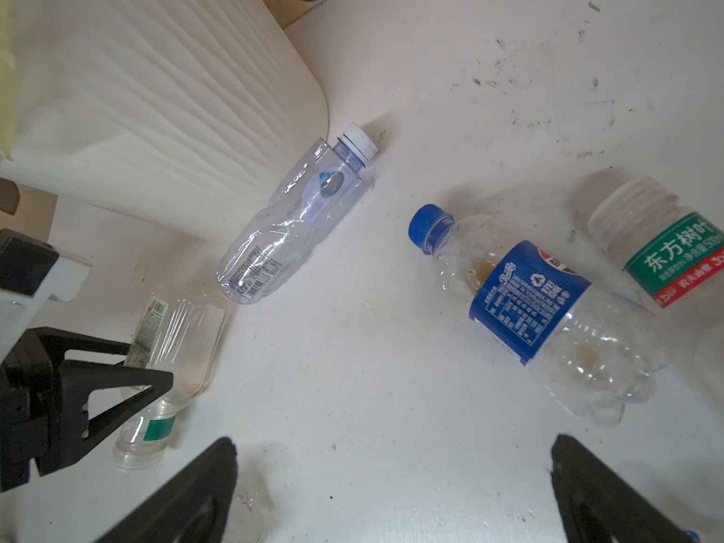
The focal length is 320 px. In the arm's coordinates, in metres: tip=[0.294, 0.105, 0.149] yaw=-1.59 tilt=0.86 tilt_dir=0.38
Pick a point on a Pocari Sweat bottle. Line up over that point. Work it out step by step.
Pocari Sweat bottle: pixel (322, 187)
Spot straight below the gripper: (479, 418)
Gap right in the image ≈ -0.107 m
Gap up in the image ≈ 0.168 m
Image right, in the arm's axes = (cos(yaw), sin(yaw)) = (cos(-1.59), sin(-1.59)) = (-0.019, -1.000)
Image up, in the arm's axes = (-sin(yaw), cos(yaw)) = (1.000, -0.019)
Move = gap right × image right + gap up × image up = -0.107 × (-0.019, -1.000) + 0.168 × (1.000, -0.019) = (0.170, 0.104) m
Goal = tip + move = (0.294, 0.105) + (0.170, 0.104) = (0.464, 0.209) m
Distance to move = √(0.170² + 0.104²) = 0.199 m
Lined up already (within 0.02 m)? 0.199 ≥ 0.02, so no
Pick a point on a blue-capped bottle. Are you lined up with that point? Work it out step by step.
Blue-capped bottle: pixel (586, 340)
Spot straight below the gripper: (479, 418)
Gap right in the image ≈ 0.064 m
Gap up in the image ≈ 0.039 m
Image right, in the arm's axes = (cos(yaw), sin(yaw)) = (cos(-1.59), sin(-1.59)) = (-0.019, -1.000)
Image up, in the arm's axes = (-sin(yaw), cos(yaw)) = (1.000, -0.019)
Move = gap right × image right + gap up × image up = 0.064 × (-0.019, -1.000) + 0.039 × (1.000, -0.019) = (0.038, -0.065) m
Goal = tip + move = (0.294, 0.105) + (0.038, -0.065) = (0.332, 0.040) m
Distance to move = √(0.038² + (-0.065)²) = 0.075 m
Lined up (within 0.02 m)? 0.075 ≥ 0.02, so no
